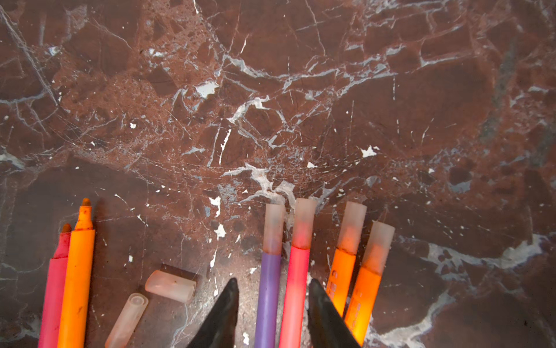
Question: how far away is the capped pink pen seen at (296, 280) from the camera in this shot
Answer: About 14.7cm.

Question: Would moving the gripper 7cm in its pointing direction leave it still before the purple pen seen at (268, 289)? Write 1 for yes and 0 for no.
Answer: 0

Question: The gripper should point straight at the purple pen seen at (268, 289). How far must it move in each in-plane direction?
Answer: Left: 0.0cm, then down: 5.2cm.

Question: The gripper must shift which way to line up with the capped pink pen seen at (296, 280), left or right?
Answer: Right.

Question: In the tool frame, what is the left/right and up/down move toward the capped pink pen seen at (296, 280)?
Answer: Right: 2.1cm, then down: 4.4cm.

